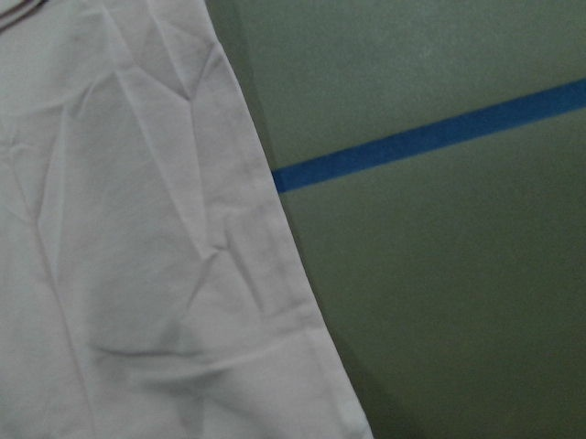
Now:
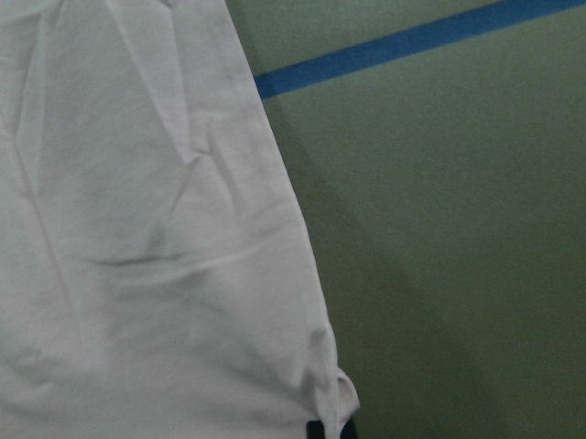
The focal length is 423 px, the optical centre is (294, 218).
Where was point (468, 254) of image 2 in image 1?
[530, 355]
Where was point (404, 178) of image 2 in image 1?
[458, 272]
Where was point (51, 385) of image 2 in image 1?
out of view
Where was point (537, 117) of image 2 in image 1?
out of view
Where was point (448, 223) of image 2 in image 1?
[507, 321]
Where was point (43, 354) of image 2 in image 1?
out of view
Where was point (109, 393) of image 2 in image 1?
out of view
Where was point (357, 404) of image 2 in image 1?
out of view
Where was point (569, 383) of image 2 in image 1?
out of view
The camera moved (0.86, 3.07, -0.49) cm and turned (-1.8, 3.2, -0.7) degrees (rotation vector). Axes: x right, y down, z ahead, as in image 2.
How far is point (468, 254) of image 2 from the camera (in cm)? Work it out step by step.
Match in image 1: (530, 355)
Lens distortion: small
With the camera's turn undone = (530, 355) rotated by (1.8, -3.2, 0.7) degrees = (496, 339)
Disparity in y = 339 - 254 = 85 px
Pixels from centre = 339 - 218 = 121 px
Depth = (focal length · move down - pixels from centre · move ahead) / disparity = (423 · 3.07 - 121 · (-0.49)) / 85 = (1298.61 - (-59.29)) / 85 = 1357.9 / 85 = 16.0 cm
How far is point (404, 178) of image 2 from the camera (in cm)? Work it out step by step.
Match in image 1: (458, 272)
Lens distortion: small
With the camera's turn undone = (458, 272) rotated by (1.8, -3.2, 0.7) degrees = (430, 259)
Disparity in y = 259 - 178 = 81 px
Pixels from centre = 259 - 218 = 41 px
Depth = (focal length · move down - pixels from centre · move ahead) / disparity = (423 · 3.07 - 41 · (-0.49)) / 81 = (1298.61 - (-20.09)) / 81 = 1318.7 / 81 = 16.3 cm
